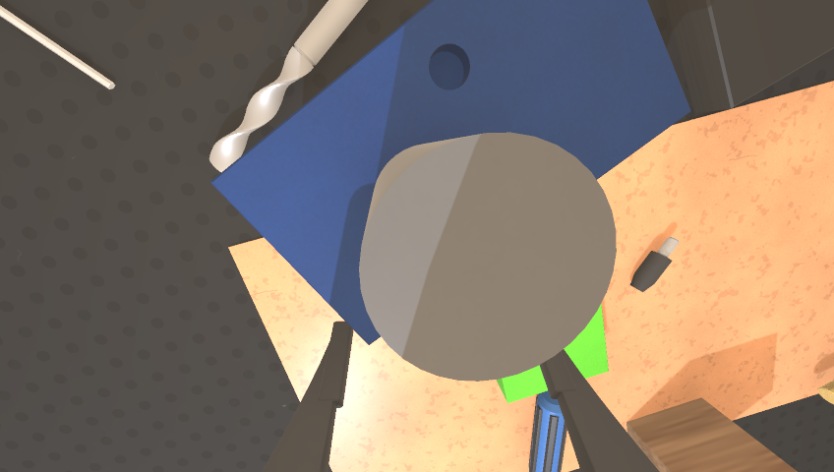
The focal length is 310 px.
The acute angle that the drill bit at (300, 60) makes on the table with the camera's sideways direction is 47°.
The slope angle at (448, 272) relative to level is 0°.
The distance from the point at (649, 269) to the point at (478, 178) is 7.2 inches.
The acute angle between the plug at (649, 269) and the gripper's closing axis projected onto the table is 59°.
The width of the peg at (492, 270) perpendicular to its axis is 1.1 inches.
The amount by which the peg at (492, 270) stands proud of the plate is 1.7 inches.
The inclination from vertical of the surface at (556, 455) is 83°.
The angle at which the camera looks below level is 73°.
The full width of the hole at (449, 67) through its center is 0.4 inches.
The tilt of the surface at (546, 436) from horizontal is 52°.
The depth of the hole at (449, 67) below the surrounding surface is 0.2 inches.
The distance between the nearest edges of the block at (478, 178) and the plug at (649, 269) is 3.7 inches.
